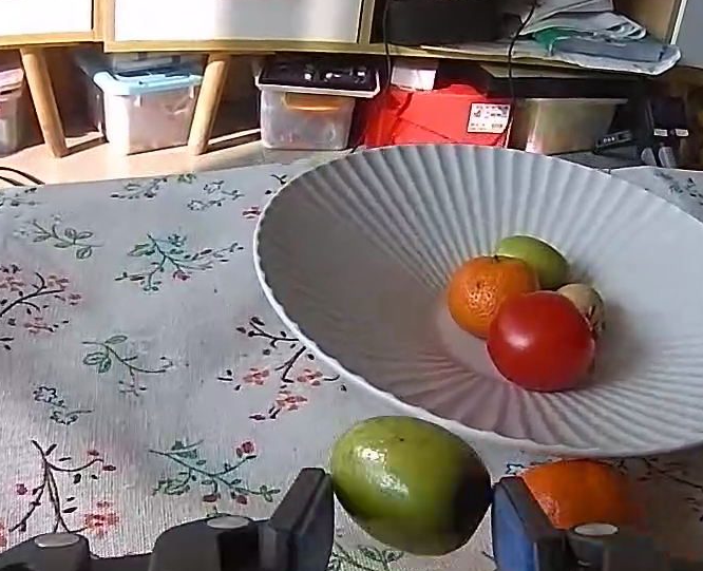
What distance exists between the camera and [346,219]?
32.8 centimetres

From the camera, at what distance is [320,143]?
1.23 meters

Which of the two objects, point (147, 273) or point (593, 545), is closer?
point (593, 545)

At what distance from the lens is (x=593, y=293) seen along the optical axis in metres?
0.31

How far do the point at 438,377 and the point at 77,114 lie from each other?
1.07 metres

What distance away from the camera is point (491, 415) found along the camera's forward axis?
0.792 feet

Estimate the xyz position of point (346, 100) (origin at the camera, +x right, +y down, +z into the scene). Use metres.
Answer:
(-0.009, -0.283, 1.189)

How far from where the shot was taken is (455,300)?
0.990ft

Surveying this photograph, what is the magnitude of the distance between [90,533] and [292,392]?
92 mm

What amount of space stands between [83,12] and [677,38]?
937 mm

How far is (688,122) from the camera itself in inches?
52.92

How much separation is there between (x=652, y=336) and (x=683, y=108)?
3.563 feet

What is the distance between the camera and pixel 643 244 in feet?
1.12

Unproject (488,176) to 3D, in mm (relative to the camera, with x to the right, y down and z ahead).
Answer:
(65, -52, 370)

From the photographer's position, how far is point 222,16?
105.9 centimetres

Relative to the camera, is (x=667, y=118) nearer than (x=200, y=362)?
No

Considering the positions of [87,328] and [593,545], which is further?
[87,328]
